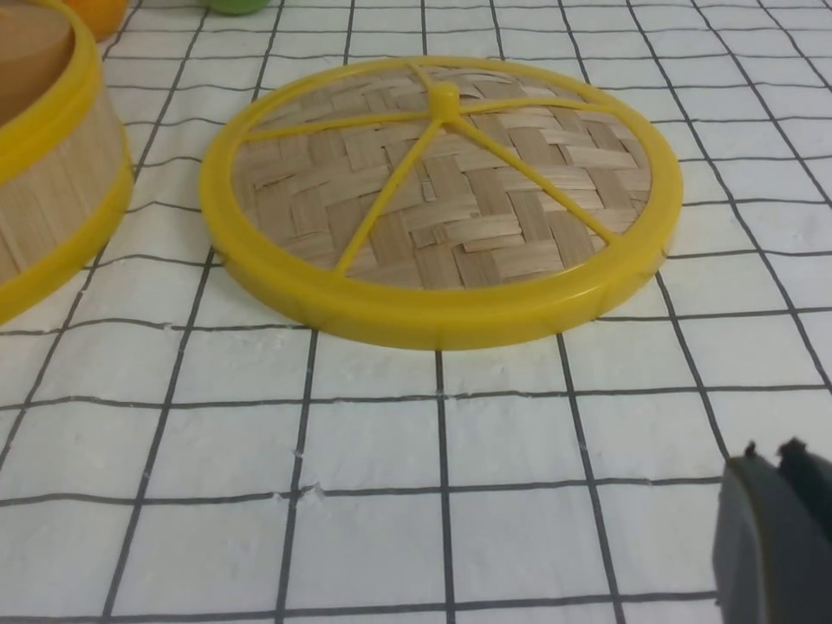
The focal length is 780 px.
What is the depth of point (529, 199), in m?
0.330
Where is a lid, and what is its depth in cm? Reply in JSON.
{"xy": [451, 199], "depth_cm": 32.8}
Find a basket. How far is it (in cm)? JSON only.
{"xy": [7, 217], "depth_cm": 29.7}
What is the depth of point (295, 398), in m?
0.285
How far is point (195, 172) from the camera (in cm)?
39.2
